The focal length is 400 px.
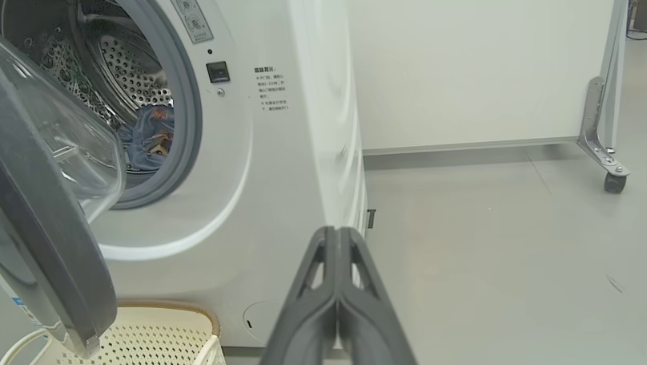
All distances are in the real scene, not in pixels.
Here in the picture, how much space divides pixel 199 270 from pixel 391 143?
0.68 m

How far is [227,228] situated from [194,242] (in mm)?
56

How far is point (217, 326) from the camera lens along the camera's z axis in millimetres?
504

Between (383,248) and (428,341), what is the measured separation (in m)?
0.24

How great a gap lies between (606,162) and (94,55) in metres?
1.08

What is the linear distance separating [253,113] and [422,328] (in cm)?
45.0

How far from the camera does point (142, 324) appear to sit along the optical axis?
580mm

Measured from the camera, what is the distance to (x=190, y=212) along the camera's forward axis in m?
0.49

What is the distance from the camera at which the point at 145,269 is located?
538mm

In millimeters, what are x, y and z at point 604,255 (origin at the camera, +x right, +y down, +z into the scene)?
(514, 134, 722)

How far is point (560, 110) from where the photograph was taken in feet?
3.16

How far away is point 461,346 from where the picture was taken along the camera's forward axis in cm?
59.9

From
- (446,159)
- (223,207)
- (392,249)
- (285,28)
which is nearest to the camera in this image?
(285,28)

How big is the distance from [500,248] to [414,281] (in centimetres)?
19.4

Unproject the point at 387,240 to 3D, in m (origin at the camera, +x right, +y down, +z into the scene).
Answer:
(0.135, 0.124, 0.846)

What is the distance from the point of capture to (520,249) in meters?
0.77

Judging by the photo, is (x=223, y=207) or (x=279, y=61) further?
(x=223, y=207)

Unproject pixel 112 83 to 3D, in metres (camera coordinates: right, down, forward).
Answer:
(-0.373, -0.173, 0.700)

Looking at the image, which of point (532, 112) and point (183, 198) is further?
point (532, 112)

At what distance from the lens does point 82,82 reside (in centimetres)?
68.0

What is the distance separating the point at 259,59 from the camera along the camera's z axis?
36.6 centimetres

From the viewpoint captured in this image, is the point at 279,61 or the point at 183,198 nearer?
the point at 279,61

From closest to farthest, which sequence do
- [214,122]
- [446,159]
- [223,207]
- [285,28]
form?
[285,28], [214,122], [223,207], [446,159]
